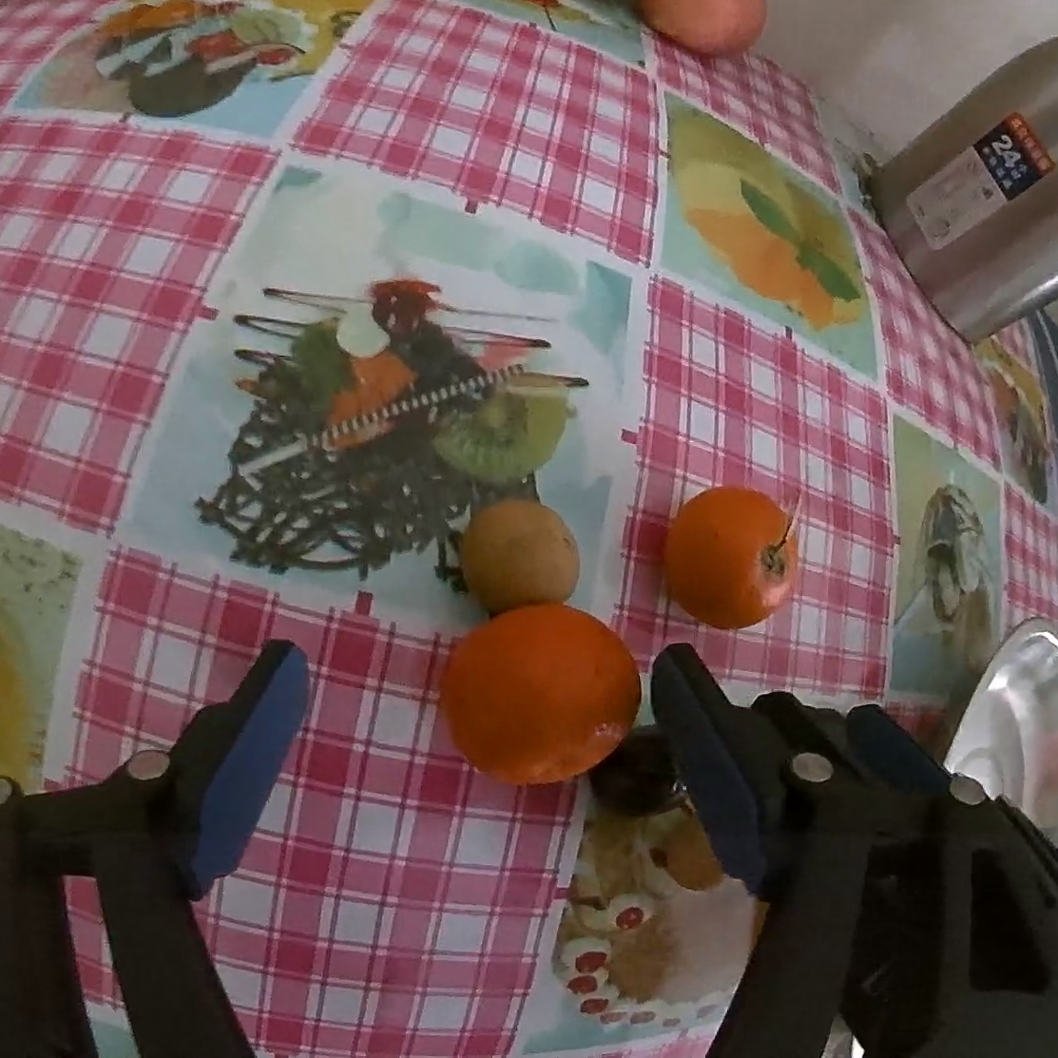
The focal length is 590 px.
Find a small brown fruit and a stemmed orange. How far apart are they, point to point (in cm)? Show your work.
Small brown fruit: pixel (521, 555), depth ≈ 12.0 cm
Stemmed orange: pixel (733, 557), depth ≈ 12.5 cm
Gap across the image ≈ 5.0 cm
Depth gap = 12.5 - 12.0 = 0.5 cm
Straight-line distance = √(gap across the image² + depth gap²) = √(5.0² + 0.5²) = 5.0 cm
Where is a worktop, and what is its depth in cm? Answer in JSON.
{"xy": [467, 108], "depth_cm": 17.1}
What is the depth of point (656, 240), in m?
0.179
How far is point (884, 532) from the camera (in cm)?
18.2
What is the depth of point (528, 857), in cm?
12.3
